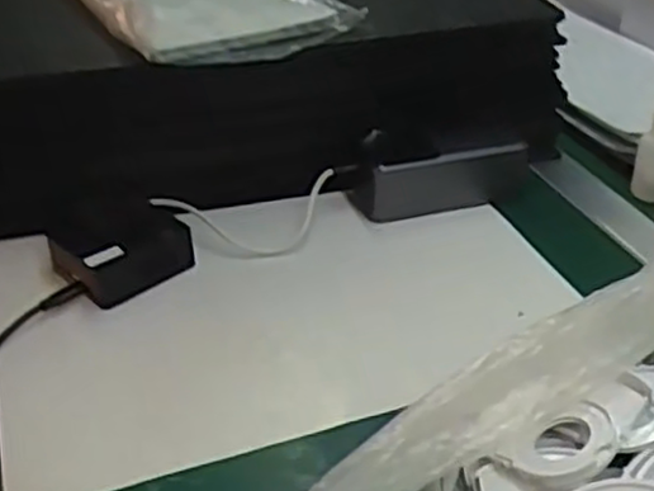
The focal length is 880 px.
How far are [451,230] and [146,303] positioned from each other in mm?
239

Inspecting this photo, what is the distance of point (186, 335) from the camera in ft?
1.973

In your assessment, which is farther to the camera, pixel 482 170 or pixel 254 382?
pixel 482 170

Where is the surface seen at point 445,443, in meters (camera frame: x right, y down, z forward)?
(0.058, 0.097, 0.430)

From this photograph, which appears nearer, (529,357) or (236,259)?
(529,357)

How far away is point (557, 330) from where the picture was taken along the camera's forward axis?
451 mm

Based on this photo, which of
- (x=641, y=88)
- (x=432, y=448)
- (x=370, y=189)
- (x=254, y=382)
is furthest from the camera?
(x=641, y=88)

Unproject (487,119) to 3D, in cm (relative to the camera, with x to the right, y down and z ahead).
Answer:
(13.4, -10.5, 73.1)

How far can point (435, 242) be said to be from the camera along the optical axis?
0.675 metres

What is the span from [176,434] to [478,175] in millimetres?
293

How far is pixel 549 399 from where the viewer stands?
0.445m

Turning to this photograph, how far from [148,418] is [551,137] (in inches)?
16.27

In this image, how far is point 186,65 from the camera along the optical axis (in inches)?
23.75

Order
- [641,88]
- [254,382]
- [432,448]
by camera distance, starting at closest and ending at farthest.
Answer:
[432,448], [254,382], [641,88]

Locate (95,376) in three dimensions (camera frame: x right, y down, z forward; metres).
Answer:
(-0.150, 0.085, 0.577)

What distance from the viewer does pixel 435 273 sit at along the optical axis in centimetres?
66.5

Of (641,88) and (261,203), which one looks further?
(641,88)

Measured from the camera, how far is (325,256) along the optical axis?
648 mm

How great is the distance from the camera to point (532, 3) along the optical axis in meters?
0.690

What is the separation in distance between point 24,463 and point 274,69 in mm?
308

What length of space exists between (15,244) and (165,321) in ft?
0.434

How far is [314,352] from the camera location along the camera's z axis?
613 mm

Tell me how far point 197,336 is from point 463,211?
0.230m
